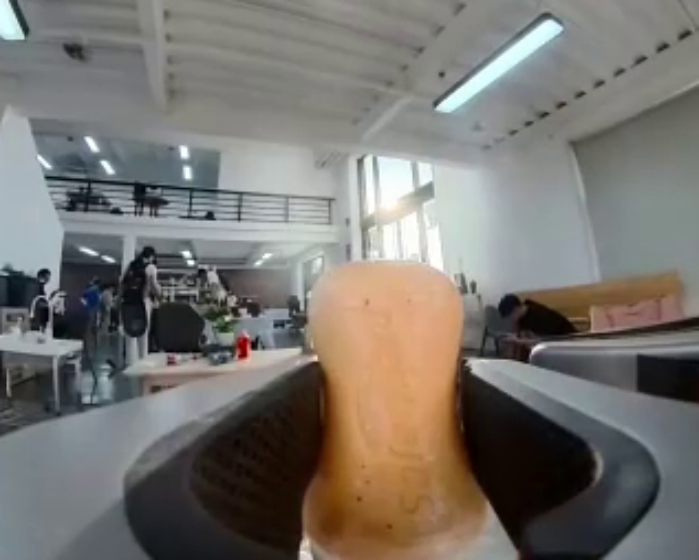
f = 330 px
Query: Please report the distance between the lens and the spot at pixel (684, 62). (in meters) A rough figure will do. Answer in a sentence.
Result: I'd estimate 1.7m.
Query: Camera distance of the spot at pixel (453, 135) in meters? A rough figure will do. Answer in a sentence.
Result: It's roughly 3.7m from the lens.
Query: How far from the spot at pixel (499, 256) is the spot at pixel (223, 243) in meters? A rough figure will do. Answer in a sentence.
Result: My estimate is 3.3m.
